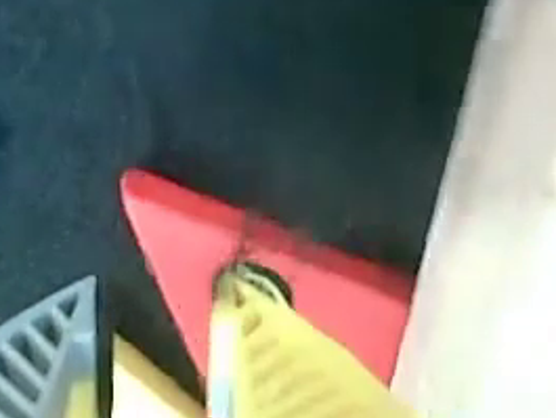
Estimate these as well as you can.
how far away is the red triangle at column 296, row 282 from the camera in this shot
Roughly 0.157 meters from the viewpoint.
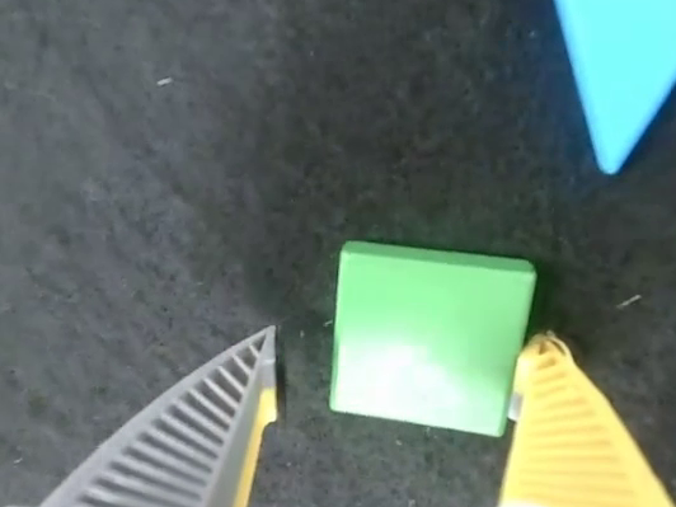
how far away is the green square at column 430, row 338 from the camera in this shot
Roughly 0.110 meters from the viewpoint.
